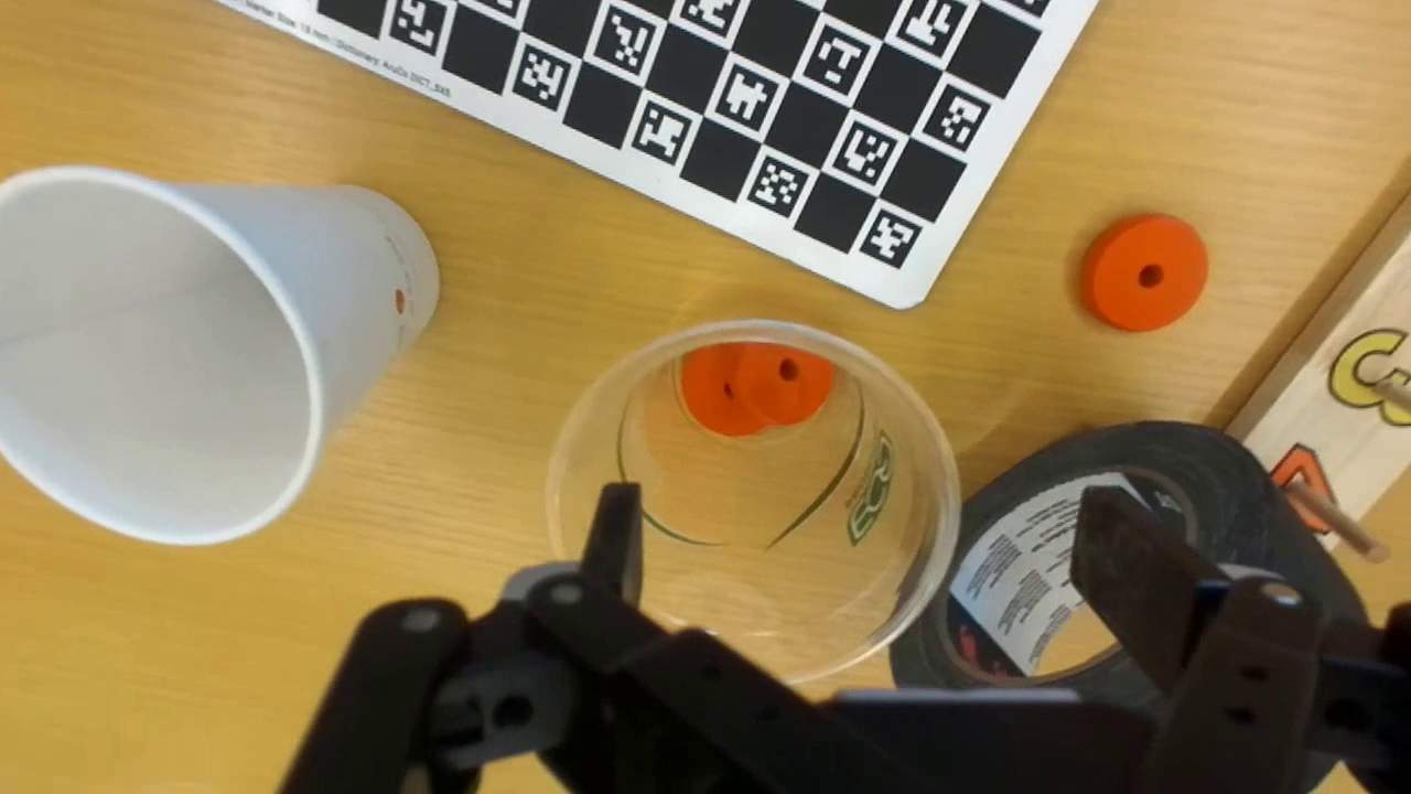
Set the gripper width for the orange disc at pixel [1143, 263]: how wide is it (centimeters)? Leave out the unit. 4
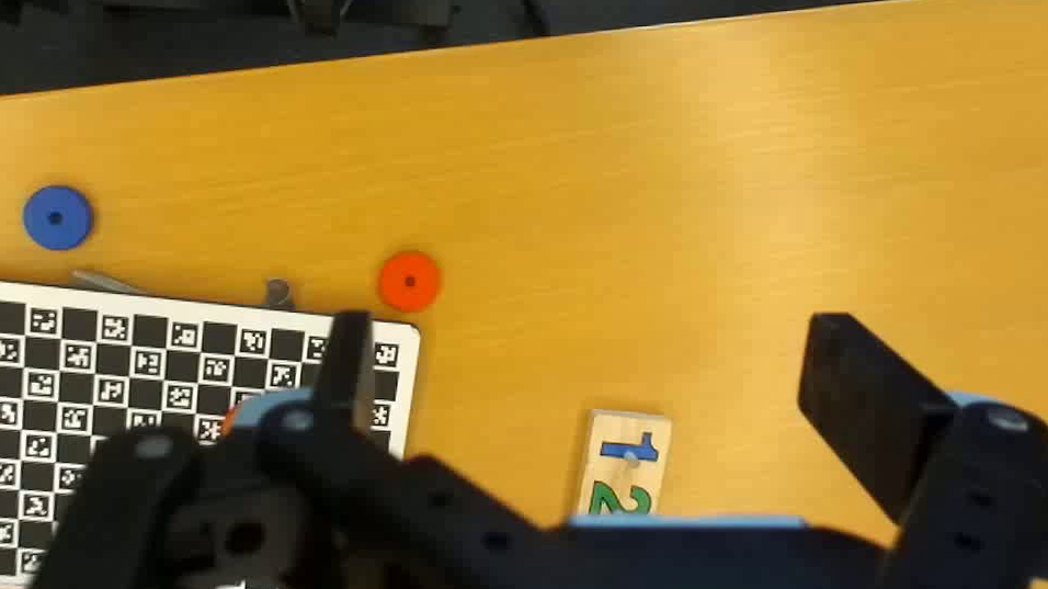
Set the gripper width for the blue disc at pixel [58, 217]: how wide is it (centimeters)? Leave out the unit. 4
